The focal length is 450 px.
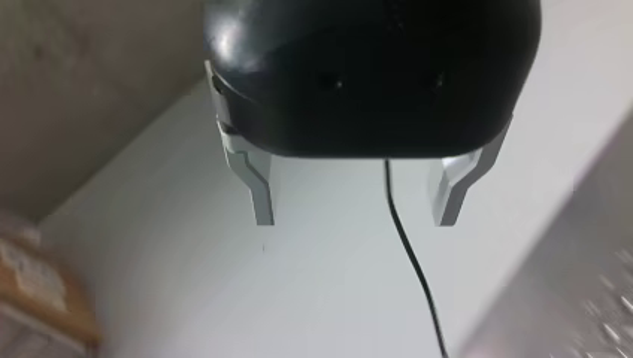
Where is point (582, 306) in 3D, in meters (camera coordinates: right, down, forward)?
(0.156, 0.068, 0.272)

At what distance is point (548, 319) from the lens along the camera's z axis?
0.275m

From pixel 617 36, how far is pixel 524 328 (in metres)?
0.299

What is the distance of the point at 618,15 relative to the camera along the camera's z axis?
1.409 feet

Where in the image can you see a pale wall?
(185, 284)

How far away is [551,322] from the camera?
0.273 meters

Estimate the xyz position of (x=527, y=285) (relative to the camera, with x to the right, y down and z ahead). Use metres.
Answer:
(0.133, 0.060, 0.293)

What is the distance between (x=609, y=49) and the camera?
40.3 cm

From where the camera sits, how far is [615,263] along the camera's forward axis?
0.279 metres

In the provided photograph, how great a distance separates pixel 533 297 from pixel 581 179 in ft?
0.327

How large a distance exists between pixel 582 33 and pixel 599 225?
0.231 m

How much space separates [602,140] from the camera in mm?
343

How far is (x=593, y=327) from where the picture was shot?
0.262 metres

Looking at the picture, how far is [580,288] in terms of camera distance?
279 millimetres
